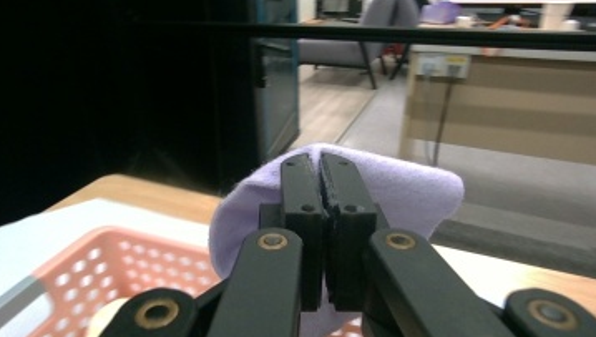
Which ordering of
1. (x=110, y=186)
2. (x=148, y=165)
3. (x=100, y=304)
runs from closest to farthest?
(x=100, y=304) → (x=110, y=186) → (x=148, y=165)

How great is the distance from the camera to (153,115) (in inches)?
56.94

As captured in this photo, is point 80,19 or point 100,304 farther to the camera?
point 80,19

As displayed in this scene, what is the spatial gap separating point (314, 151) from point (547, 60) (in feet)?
4.357

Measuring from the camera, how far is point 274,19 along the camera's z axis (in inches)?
60.23

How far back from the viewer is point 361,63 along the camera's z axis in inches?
110.77

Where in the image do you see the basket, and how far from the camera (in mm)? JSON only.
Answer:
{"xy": [143, 274], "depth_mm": 303}

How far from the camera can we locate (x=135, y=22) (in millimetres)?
1239

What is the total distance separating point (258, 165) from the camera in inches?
62.48

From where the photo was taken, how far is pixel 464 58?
4.054 ft

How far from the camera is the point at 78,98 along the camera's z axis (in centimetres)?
120.1

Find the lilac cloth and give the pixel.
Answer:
[417, 188]

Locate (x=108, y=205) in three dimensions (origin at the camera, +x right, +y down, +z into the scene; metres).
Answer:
(-0.256, 0.049, 0.478)

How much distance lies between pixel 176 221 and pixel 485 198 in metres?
1.563

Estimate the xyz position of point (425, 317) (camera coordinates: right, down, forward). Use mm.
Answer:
(19, 22, 53)

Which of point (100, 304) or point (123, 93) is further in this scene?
point (123, 93)

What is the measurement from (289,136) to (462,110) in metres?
0.945

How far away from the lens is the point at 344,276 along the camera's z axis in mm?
81

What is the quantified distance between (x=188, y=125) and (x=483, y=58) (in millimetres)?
1097
